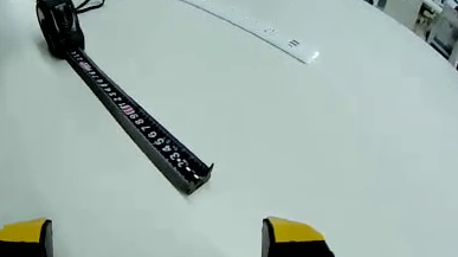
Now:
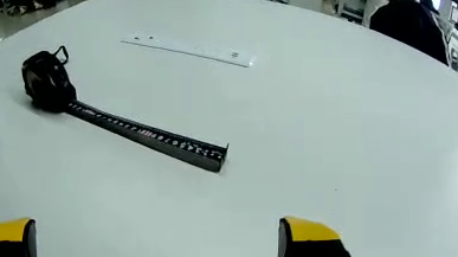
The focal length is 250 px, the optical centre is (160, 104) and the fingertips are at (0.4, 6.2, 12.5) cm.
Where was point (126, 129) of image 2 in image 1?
[109, 98]
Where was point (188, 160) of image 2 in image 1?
[158, 165]
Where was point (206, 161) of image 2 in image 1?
[176, 177]
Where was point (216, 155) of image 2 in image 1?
[192, 172]
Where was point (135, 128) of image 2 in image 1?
[119, 99]
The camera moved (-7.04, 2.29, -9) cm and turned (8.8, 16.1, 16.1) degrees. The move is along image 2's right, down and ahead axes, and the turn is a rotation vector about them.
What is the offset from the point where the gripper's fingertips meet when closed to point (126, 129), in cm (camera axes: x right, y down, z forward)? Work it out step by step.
In image 1: (109, 98)
Lens distortion: small
Without the rotation = (109, 98) rotated by (-8.8, -16.1, -16.1) degrees = (35, 165)
Parallax in x = 35 - 126 = -91 px
Pixels from centre = 35 - 160 = -125 px
Depth = (focal length * move right - pixels from centre * move ahead) / parallax = (250 * (-7.04) - (-125) * (-9)) / (-91) = (-1760 - 1125) / (-91) = -2885 / (-91) = 31.7 cm
Right of the camera = (x - centre x) * depth / focal length = (126 - 160) * 31.7 / 250 = -4.3 cm
Down from the camera = (y - centre y) * depth / focal length = (129 - 104) * 31.7 / 250 = 3.2 cm
From the fingertips = (right, down, depth) - fingertips = (-4.3, 3.2, 31.7) - (0.4, 6.2, 12.5) = (-4.7, -3.0, 19.2) cm
Between the fingers? no
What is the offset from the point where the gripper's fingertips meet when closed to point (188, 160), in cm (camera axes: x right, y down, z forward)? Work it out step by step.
In image 1: (158, 165)
Lens distortion: small
Without the rotation = (158, 165) rotated by (-8.8, -16.1, -16.1) degrees = (109, 219)
Parallax in x = 109 - 188 = -79 px
Pixels from centre = 109 - 160 = -51 px
Depth = (focal length * move right - pixels from centre * move ahead) / parallax = (250 * (-7.04) - (-51) * (-9)) / (-79) = (-1760 - 459) / (-79) = -2219 / (-79) = 28.1 cm
Right of the camera: about 3.3 cm
Down from the camera: about 6.5 cm
From the fingertips = (right, down, depth) - fingertips = (3.3, 6.5, 28.1) - (0.4, 6.2, 12.5) = (2.9, 0.3, 15.6) cm
Between the fingers? no
